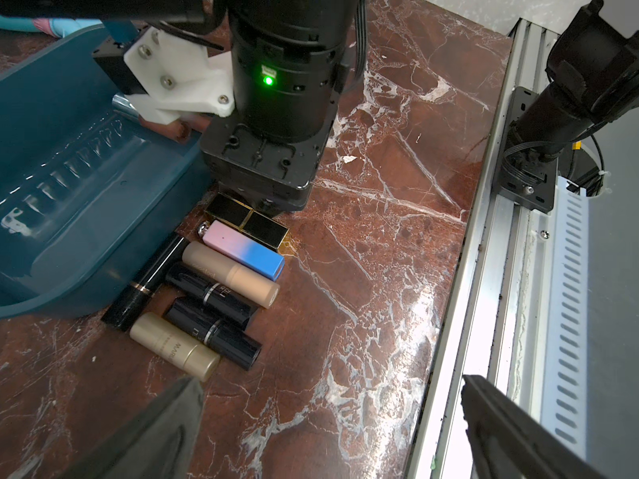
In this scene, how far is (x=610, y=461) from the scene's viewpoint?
0.210 meters

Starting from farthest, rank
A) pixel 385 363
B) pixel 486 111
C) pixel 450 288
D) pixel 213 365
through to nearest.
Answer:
pixel 486 111, pixel 450 288, pixel 385 363, pixel 213 365

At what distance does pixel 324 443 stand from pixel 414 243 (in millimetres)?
184

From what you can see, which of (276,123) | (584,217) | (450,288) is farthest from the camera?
(584,217)

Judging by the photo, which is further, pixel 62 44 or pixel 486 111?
pixel 486 111

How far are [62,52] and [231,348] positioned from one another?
11.14 inches

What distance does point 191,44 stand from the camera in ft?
0.525

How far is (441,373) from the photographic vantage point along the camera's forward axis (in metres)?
0.227

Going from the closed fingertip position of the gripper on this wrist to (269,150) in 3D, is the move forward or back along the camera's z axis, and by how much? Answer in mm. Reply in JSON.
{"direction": "forward", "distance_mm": 66}

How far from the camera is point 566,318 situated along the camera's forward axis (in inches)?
10.08

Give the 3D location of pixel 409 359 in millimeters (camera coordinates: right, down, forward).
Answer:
(78, 97, 229)

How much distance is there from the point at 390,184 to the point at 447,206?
6.9cm

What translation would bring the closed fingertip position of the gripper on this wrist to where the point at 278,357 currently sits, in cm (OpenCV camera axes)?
(-3.7, 4.0, 12.4)

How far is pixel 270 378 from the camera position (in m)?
0.213

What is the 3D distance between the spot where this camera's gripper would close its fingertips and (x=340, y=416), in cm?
13.7

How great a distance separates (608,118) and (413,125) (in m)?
0.191

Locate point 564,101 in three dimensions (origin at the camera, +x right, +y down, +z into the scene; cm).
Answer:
(26.7, -14.1, 28.1)

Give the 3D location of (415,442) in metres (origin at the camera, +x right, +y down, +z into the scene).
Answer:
(0.074, 0.146, 0.205)

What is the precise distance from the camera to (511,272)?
27.4cm

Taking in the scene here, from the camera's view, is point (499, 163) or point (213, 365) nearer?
point (213, 365)

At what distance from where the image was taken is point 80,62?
10.08 inches

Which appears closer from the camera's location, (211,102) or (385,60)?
(211,102)

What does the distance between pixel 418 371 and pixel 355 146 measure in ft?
0.765

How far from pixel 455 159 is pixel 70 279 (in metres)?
0.377

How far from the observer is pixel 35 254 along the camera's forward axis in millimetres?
231

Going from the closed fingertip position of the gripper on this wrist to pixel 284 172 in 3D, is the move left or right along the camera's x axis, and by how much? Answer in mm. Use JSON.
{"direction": "left", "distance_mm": 24}

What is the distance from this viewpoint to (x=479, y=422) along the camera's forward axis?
82 mm
